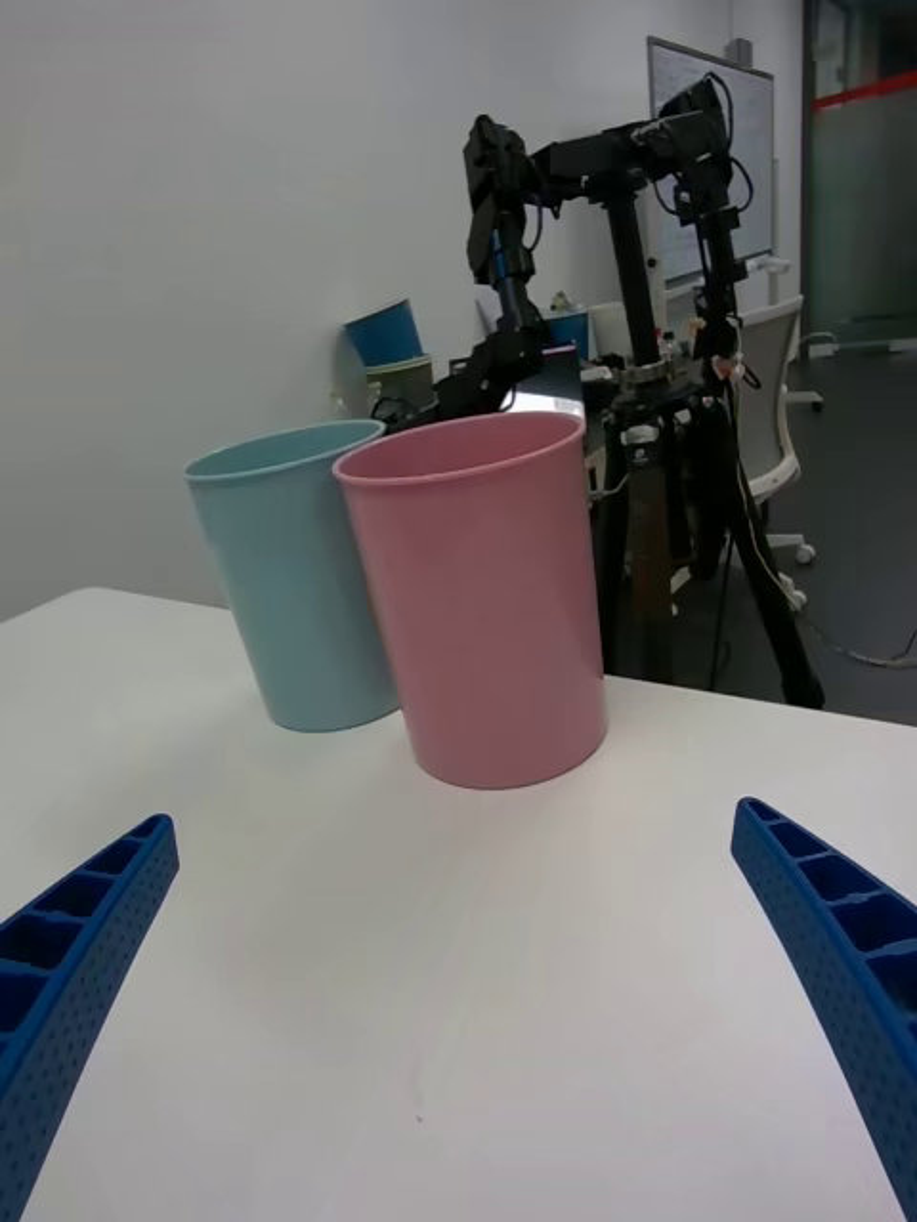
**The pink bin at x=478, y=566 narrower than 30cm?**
Yes

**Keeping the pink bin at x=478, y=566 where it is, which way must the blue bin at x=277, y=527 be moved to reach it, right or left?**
Right

